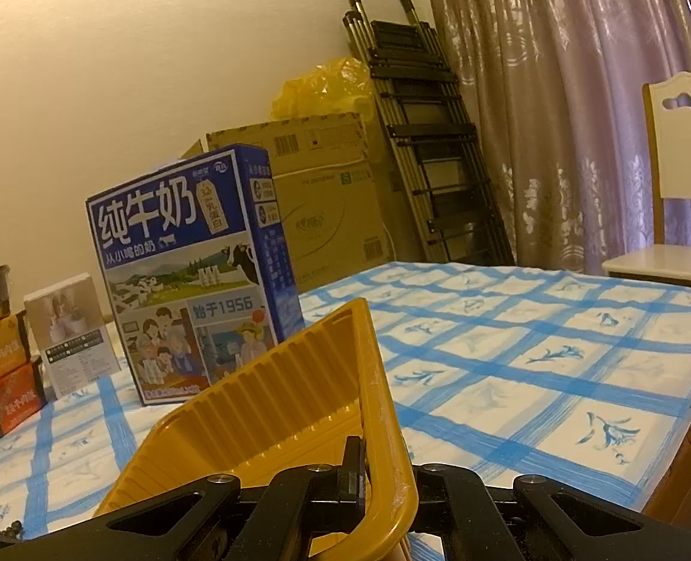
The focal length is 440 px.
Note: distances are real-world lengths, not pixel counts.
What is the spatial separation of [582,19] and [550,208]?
2.435 feet

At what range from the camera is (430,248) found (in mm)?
1585

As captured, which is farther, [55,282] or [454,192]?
[454,192]

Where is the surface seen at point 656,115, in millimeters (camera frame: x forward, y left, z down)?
(1039, -900, -527)

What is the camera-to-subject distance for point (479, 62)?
1639 mm

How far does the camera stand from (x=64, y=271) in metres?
1.129

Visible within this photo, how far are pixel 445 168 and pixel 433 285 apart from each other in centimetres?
101.8

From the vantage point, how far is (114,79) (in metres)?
1.174

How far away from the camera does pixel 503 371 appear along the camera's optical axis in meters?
0.414

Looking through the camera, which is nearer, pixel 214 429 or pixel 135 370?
pixel 214 429

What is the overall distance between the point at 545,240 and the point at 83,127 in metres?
1.656

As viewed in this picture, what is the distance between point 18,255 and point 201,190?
3.240ft

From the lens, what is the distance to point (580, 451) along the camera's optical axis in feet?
0.848

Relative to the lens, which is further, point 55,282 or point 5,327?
point 55,282

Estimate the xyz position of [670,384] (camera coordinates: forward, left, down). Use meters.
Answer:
(0.298, -0.272, 0.079)

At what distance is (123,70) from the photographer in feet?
3.899

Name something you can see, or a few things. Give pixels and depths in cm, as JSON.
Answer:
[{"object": "worktop", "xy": [525, 356], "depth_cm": 43.4}]

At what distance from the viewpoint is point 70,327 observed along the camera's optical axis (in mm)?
644
